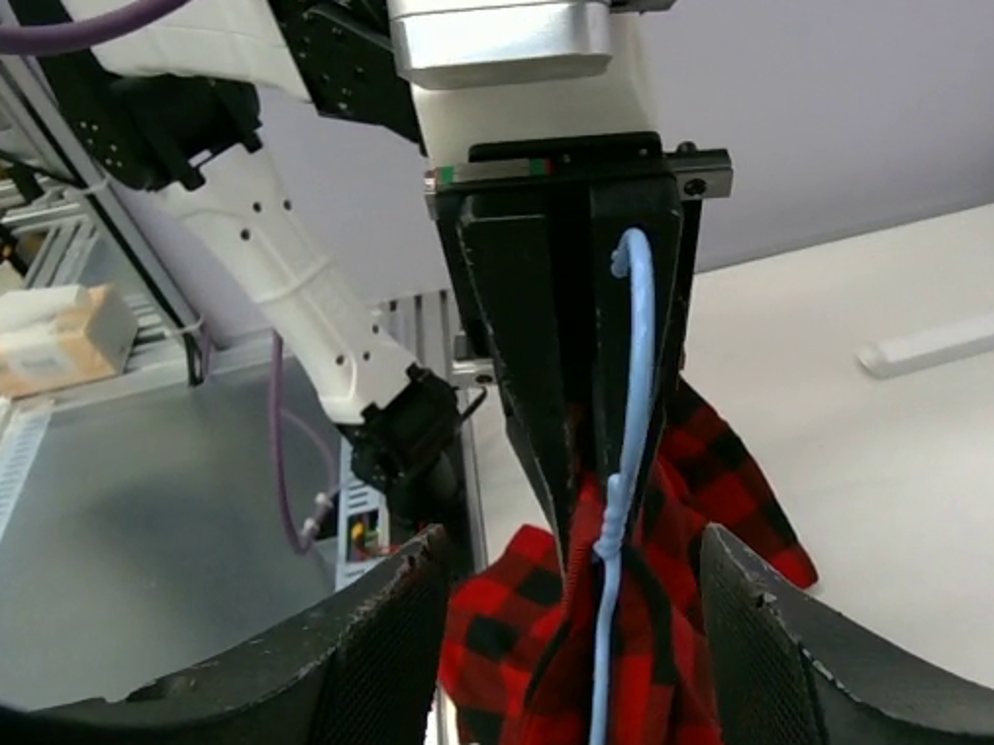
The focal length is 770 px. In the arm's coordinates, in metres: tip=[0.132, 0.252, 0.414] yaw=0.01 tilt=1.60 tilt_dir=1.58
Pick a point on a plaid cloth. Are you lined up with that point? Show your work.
Plaid cloth: at (516, 663)
Spot straight below the gripper: (610, 685)
Gap right in the picture ≈ -0.092 m
Gap up in the picture ≈ 0.147 m
Picture right, in the arm's axes = (cos(yaw), sin(yaw)) = (cos(0.01), sin(0.01)) = (1.000, 0.010)
Picture up, in the arm's axes = (-sin(yaw), cos(yaw)) = (-0.010, 1.000)
Move = gap right * picture right + gap up * picture up = -0.092 * (1.000, 0.010) + 0.147 * (-0.010, 1.000) = (-0.093, 0.146) m
Goal = tip + move = (0.132, 0.252) + (-0.093, 0.146) = (0.039, 0.398) m
Length of the move = sqrt((-0.093)^2 + 0.146^2) = 0.173 m
Lined up (within 0.02 m)? 0.173 >= 0.02, so no
